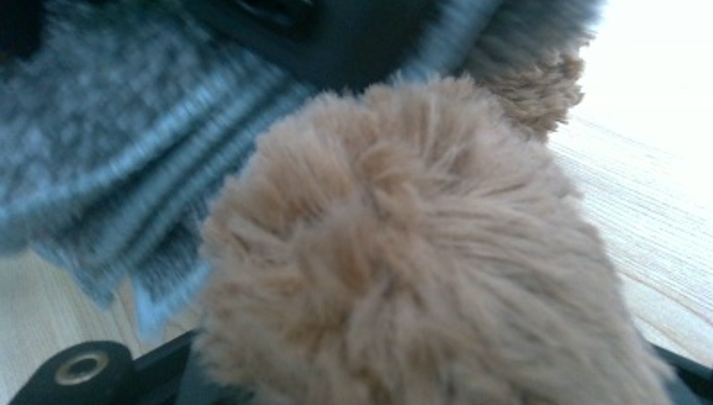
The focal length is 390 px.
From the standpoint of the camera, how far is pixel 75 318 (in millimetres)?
171

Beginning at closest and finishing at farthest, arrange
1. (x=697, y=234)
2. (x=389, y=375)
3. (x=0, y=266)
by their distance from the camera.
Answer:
(x=389, y=375)
(x=697, y=234)
(x=0, y=266)

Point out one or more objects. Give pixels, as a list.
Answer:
- ribbed cuff [134, 168]

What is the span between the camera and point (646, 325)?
132 mm

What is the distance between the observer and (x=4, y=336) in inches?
6.70

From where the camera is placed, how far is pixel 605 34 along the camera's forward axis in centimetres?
26.2

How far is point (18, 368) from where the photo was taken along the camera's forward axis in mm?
158

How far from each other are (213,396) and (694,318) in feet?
0.506

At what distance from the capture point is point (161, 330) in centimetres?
15.9

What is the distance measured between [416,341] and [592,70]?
0.819ft

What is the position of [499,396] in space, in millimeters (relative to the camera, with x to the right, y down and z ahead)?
(18, 24, 48)

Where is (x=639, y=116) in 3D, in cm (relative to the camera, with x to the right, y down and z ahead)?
(14.7, -4.4, 20.2)

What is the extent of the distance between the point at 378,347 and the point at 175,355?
0.135 ft

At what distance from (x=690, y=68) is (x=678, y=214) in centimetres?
11.8

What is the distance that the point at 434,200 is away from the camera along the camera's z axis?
0.199ft

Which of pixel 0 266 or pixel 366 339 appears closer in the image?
pixel 366 339

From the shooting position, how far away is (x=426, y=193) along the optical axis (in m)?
0.062

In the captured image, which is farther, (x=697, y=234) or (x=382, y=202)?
(x=697, y=234)
